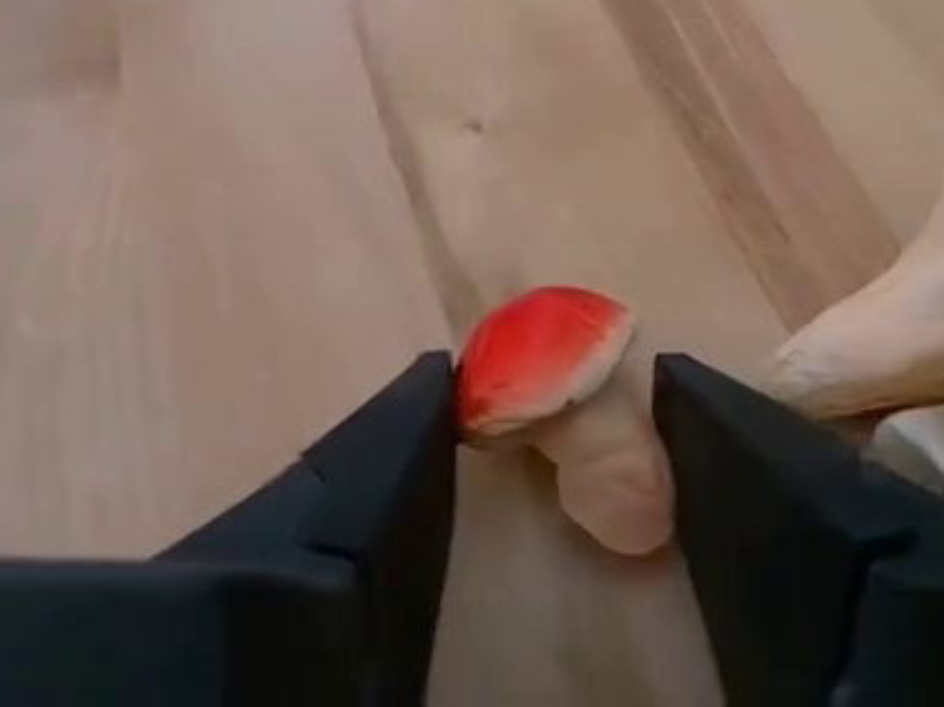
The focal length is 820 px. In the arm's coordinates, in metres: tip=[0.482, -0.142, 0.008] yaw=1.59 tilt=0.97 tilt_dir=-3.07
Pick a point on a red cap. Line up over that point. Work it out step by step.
Red cap: at (550, 366)
Where the gripper would land: (560, 404)
Offset right in the image ≈ -0.001 m
Offset up in the image ≈ 0.001 m
Image right, in the arm's axes = (cos(yaw), sin(yaw)) = (cos(1.59), sin(1.59)) = (-0.019, 1.000)
Image up, in the arm's axes = (-sin(yaw), cos(yaw)) = (-1.000, -0.019)
Move = offset right * image right + offset up * image up = -0.001 * (-0.019, 1.000) + 0.001 * (-1.000, -0.019) = (-0.001, -0.001) m
Target = tip + move = (0.482, -0.142) + (-0.001, -0.001) = (0.481, -0.143) m
Length of the move = sqrt((-0.001)^2 + (-0.001)^2) = 0.001 m
Lined up to begin with (within 0.02 m)? 0.001 < 0.02, so yes
